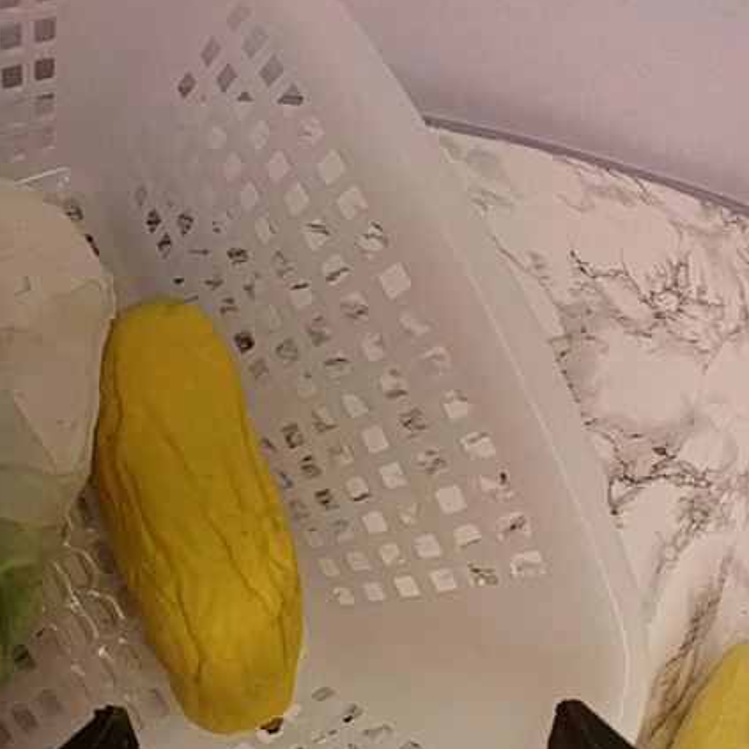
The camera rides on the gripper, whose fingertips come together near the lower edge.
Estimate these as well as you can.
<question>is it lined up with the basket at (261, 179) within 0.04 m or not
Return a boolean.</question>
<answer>false</answer>
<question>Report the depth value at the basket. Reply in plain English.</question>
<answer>It's 0.14 m away.</answer>
